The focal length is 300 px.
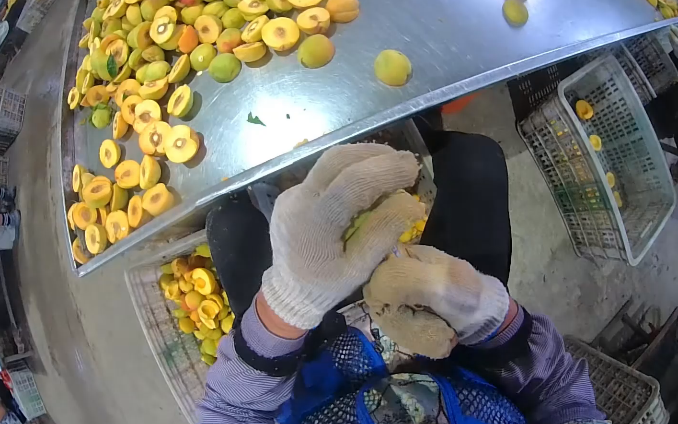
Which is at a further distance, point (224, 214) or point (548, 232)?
point (548, 232)

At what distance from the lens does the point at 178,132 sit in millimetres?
449

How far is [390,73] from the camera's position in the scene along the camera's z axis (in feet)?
1.384

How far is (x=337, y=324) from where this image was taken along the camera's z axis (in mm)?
281

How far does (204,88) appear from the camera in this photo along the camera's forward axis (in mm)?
488

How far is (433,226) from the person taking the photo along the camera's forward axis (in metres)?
0.422

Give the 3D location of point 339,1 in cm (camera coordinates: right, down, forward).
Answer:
(0.2, -36.9, 42.3)

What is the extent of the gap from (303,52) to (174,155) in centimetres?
28.4

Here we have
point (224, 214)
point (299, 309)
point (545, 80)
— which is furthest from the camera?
point (545, 80)

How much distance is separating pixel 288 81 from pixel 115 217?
43.4 centimetres

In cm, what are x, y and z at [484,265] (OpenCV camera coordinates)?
(21.6, 8.2, 39.7)

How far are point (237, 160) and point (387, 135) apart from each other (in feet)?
1.295

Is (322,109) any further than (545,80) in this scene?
No

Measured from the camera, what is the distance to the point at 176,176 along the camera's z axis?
1.605 feet

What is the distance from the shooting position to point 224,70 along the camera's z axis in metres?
0.458

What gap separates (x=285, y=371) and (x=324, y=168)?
0.190m

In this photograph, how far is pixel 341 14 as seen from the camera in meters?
0.435

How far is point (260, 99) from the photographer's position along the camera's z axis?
1.539 ft

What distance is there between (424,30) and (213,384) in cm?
59.8

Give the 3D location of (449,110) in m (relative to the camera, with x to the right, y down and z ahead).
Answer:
(0.330, -0.294, 0.793)

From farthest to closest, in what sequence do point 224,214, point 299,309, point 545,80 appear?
point 545,80 > point 224,214 > point 299,309

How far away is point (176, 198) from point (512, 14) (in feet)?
2.406
